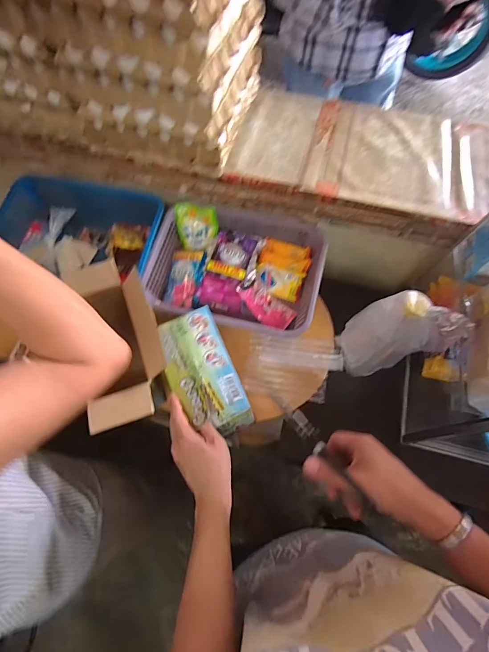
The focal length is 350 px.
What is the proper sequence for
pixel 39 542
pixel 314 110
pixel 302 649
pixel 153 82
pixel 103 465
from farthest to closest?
1. pixel 103 465
2. pixel 314 110
3. pixel 153 82
4. pixel 39 542
5. pixel 302 649

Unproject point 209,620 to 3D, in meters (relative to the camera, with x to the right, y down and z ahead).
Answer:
(-0.038, 0.316, 0.378)

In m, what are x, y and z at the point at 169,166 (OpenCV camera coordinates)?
(-0.157, -0.331, 0.733)

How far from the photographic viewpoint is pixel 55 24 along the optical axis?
0.577 meters

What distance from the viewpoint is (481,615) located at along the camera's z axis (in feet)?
0.919

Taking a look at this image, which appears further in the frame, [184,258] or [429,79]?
[429,79]

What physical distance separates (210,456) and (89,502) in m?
0.304

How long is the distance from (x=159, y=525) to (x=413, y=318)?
1.130m

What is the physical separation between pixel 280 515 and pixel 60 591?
0.842 meters

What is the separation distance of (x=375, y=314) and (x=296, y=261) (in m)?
0.262

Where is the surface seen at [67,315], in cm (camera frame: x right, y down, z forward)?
(-18.2, -1.1, 36.2)

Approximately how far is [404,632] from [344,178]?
2.291ft

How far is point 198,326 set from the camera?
0.589 metres

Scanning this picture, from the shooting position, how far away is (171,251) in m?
0.769

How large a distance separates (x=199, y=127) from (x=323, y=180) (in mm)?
261

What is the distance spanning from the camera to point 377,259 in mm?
850

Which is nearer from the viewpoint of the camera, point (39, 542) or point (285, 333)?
point (39, 542)

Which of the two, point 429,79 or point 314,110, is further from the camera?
point 429,79

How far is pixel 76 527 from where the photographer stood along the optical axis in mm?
580

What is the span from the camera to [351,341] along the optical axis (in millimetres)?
644

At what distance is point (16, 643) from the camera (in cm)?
87.2

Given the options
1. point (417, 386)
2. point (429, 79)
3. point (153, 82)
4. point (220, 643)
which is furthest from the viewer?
point (429, 79)

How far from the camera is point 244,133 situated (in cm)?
79.1
